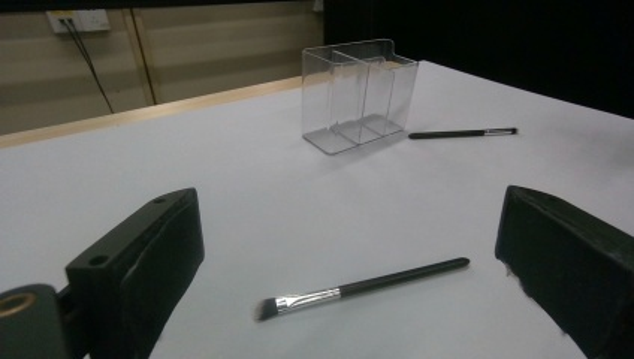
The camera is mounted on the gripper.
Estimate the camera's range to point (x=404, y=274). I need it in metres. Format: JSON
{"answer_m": 0.224}

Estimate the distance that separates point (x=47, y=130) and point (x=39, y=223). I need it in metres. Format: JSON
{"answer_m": 0.241}

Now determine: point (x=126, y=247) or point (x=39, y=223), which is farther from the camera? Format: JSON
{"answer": "point (x=39, y=223)"}

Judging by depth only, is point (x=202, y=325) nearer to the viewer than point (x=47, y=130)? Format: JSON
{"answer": true}

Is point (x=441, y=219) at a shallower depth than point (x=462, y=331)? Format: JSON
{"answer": false}

